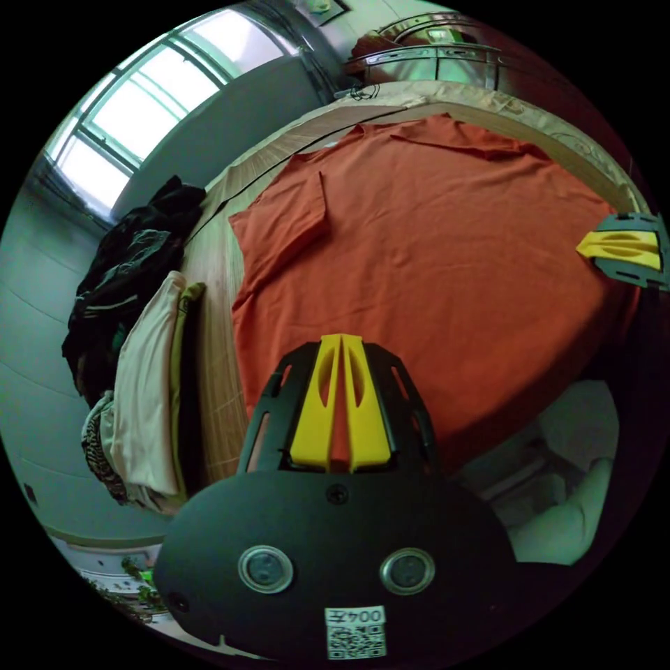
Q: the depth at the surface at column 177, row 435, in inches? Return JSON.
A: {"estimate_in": 9.8}
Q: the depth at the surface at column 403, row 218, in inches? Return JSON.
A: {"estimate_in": 10.1}
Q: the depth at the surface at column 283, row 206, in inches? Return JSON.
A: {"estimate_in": 15.7}
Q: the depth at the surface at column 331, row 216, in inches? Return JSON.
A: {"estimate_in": 12.5}
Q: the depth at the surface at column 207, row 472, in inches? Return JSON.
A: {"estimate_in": 10.1}
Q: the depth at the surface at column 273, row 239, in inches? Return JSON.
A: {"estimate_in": 14.1}
